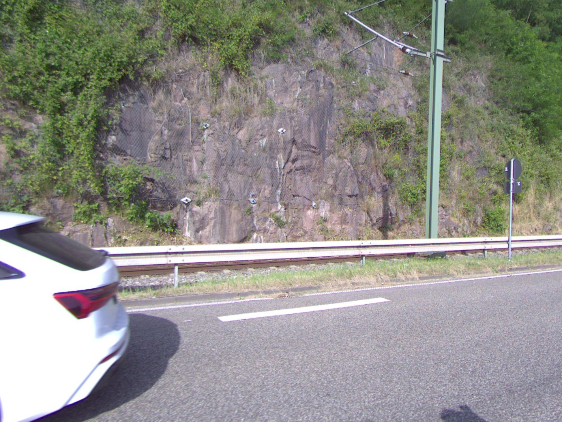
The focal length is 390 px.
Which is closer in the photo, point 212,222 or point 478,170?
point 212,222

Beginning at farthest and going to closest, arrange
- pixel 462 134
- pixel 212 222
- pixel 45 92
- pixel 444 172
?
1. pixel 462 134
2. pixel 444 172
3. pixel 212 222
4. pixel 45 92

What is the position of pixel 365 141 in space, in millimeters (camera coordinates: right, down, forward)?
(3901, -3081, 17604)

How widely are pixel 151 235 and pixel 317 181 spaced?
1412 centimetres

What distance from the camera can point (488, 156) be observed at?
23063 mm

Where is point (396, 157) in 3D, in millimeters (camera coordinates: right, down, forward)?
(5611, -2496, 18493)

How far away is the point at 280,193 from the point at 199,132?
12.5 feet

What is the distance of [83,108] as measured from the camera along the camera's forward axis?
42.1 ft

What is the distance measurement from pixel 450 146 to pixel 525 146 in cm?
783

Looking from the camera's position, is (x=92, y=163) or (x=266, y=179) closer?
(x=92, y=163)

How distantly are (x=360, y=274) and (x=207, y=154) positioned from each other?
876 cm

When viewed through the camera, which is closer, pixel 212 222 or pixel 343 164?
pixel 212 222

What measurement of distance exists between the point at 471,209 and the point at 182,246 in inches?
859

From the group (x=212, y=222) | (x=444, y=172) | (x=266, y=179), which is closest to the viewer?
(x=212, y=222)

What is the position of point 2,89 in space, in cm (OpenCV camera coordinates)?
(-825, -347, 1225)

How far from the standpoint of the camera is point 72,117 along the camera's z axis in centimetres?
1221

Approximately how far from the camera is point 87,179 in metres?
12.4

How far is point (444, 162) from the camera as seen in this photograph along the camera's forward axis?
1986 cm

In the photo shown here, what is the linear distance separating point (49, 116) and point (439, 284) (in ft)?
40.3

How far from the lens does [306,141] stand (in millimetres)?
16223

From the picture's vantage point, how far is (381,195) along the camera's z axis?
17939 millimetres

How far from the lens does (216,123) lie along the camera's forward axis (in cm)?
1492

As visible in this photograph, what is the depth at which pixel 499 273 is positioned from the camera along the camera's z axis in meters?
8.35
